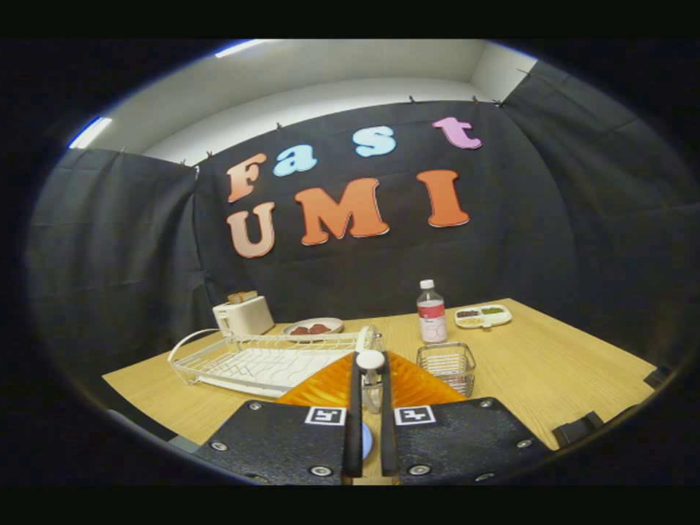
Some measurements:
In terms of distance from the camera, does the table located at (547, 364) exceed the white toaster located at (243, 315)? Nope
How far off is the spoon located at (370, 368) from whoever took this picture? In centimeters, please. ~11.6 centimeters
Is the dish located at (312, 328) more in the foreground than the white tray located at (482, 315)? Nope
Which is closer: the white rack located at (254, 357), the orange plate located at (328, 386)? The orange plate
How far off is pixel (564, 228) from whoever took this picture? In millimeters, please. ~625 millimeters
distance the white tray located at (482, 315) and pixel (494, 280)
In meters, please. ~0.266 meters
